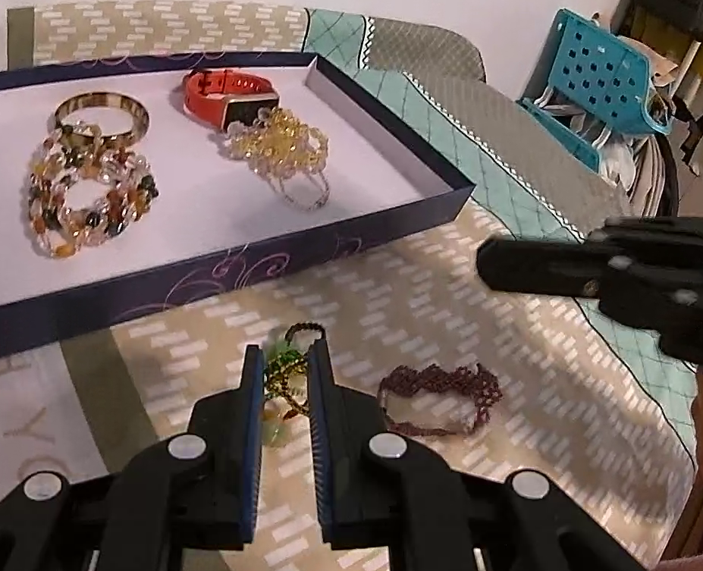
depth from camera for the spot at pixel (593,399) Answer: Roughly 9.8 in.
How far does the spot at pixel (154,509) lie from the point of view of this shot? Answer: 2.5 in.
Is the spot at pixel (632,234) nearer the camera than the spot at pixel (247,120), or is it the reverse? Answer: The nearer one is the spot at pixel (632,234).
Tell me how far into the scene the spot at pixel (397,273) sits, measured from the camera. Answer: Depth: 10.2 in.
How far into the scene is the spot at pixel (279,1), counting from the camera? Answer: 16.0 in.
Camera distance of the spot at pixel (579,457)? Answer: It's about 8.5 in away.
